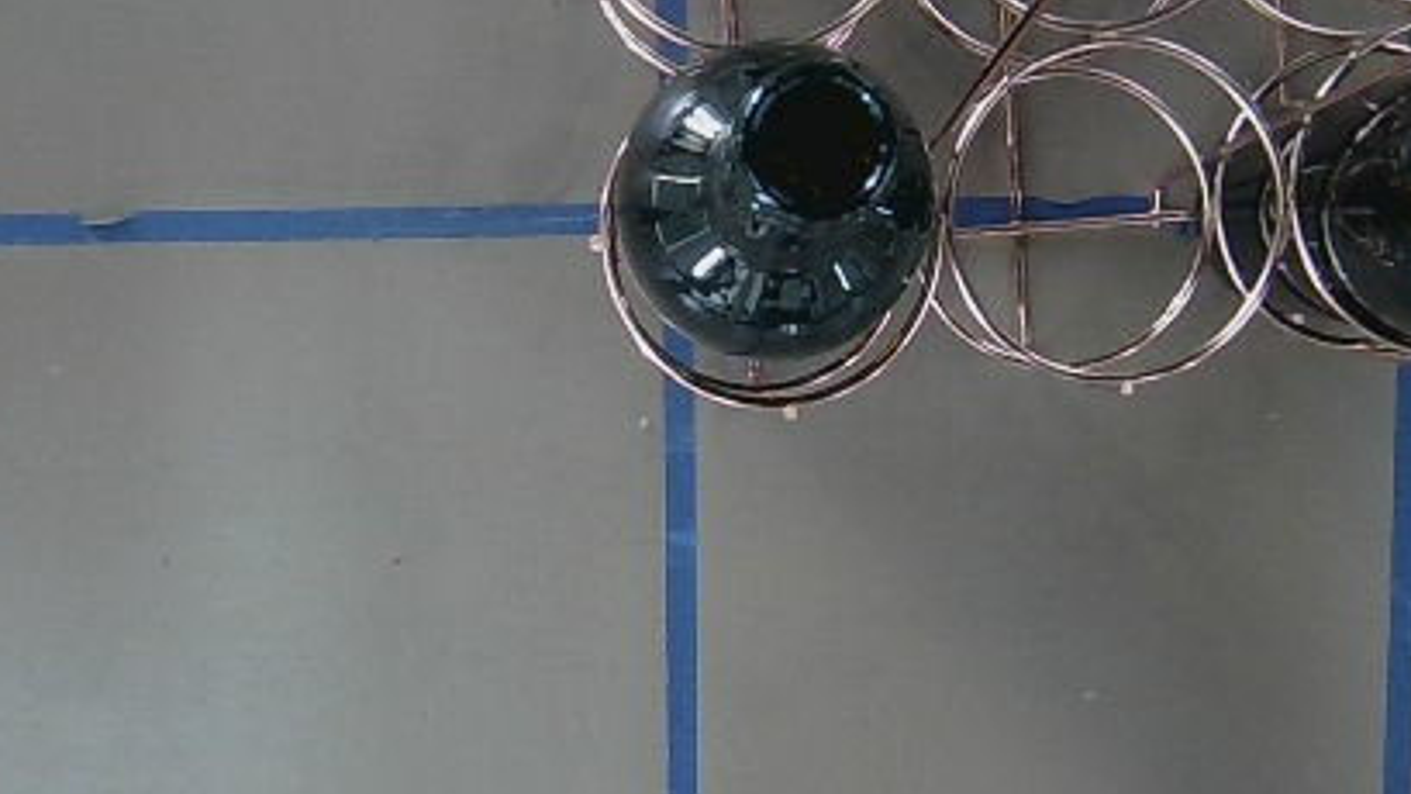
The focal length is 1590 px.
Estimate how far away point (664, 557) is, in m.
0.524
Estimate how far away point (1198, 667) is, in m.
0.530
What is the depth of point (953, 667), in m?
0.529
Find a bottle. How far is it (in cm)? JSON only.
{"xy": [771, 174], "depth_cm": 25.8}
